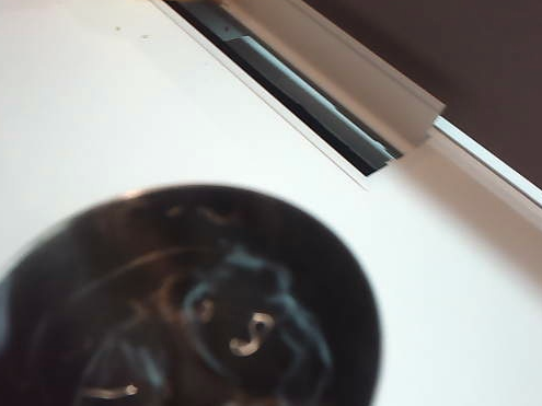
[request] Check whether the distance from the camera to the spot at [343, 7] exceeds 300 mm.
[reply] yes
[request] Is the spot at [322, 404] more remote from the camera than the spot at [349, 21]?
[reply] no
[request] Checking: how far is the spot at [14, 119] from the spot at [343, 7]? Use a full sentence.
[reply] The direct distance between the spot at [14, 119] and the spot at [343, 7] works out to 364 mm.
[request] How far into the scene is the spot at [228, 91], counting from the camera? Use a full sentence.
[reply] The spot at [228, 91] lies at roughly 531 mm from the camera.
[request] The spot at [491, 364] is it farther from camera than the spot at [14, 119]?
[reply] no
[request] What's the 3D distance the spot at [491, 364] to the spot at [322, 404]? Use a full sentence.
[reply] The spot at [491, 364] and the spot at [322, 404] sit about 140 mm from each other.
